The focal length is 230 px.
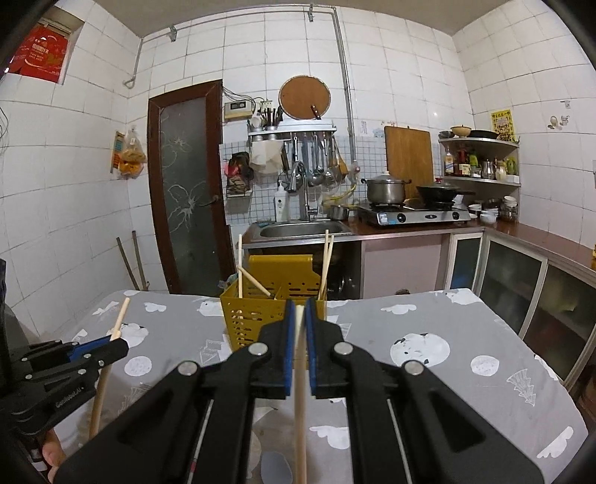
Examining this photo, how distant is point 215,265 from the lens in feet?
5.613

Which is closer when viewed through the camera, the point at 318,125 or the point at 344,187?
the point at 318,125

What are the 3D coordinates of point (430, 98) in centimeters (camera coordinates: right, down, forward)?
(113.3, -125.3, 143.5)

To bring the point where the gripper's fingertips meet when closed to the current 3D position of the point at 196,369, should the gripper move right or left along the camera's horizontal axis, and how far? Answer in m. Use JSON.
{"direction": "left", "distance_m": 0.035}

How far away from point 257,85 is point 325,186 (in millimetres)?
920

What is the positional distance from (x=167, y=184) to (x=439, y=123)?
7.546 feet

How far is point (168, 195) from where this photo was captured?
1.546m

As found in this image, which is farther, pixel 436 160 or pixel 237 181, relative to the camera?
pixel 436 160

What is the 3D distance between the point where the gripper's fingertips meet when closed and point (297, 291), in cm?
24.7

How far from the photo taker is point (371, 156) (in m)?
1.546

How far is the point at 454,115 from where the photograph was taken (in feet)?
4.842

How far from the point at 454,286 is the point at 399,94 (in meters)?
1.507

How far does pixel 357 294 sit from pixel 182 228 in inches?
53.34

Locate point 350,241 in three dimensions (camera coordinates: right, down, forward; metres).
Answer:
(0.274, -0.018, 1.189)

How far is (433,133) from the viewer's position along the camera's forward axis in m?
1.516

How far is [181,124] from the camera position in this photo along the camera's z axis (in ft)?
4.618

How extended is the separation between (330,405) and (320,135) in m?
1.530

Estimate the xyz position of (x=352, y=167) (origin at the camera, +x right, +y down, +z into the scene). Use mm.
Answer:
(377, -534, 1505)

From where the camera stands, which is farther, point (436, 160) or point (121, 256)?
point (436, 160)

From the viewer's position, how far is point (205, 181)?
5.051 feet

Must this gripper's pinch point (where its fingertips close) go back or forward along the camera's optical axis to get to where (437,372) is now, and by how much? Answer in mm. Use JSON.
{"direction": "forward", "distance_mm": 139}

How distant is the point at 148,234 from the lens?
1.595 meters

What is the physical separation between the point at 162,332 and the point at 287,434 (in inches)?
13.70

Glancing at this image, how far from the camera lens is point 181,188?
1542mm

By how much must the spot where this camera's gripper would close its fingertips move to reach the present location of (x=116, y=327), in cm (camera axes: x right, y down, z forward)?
(-17.5, 4.3, 2.7)
